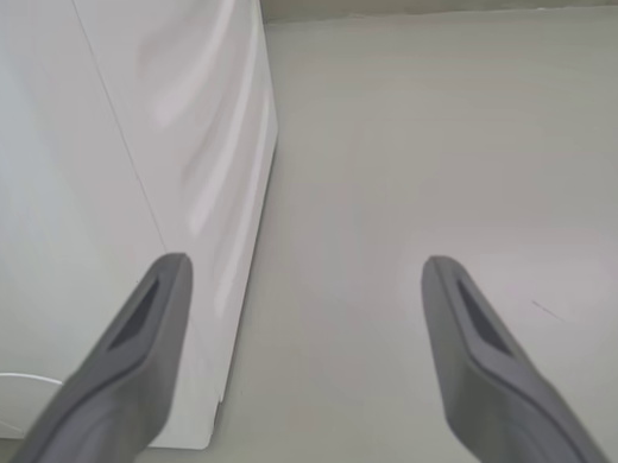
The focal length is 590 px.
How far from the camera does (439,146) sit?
718 mm

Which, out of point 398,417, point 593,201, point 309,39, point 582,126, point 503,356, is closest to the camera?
point 503,356

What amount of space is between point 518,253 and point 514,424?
1.772ft

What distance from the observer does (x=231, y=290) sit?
51.1 cm

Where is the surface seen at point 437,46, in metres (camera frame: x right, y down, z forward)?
(0.194, -0.282, 0.894)

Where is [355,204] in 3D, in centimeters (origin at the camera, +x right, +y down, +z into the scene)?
(5.1, -3.0, 65.5)

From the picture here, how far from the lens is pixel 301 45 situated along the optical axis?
3.080 ft

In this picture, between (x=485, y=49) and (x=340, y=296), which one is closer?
(x=340, y=296)

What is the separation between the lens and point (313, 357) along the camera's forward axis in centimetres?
51.9

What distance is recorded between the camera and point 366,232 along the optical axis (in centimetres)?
62.3

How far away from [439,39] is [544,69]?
0.564ft

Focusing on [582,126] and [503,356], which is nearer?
[503,356]

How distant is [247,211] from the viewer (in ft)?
1.878

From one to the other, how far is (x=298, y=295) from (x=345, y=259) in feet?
0.209

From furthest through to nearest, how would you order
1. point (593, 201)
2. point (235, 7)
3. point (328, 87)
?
point (328, 87) → point (593, 201) → point (235, 7)

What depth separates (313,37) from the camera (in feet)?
3.151

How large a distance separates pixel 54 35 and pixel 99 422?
202mm

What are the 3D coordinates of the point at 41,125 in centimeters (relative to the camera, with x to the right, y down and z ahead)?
(-10.7, -4.3, 22.9)

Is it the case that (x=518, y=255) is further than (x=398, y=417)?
Yes

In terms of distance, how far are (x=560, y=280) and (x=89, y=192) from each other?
0.450 metres

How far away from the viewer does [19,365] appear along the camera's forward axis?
365mm

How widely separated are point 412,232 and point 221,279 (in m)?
0.230

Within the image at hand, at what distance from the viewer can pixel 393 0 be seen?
37.76 inches
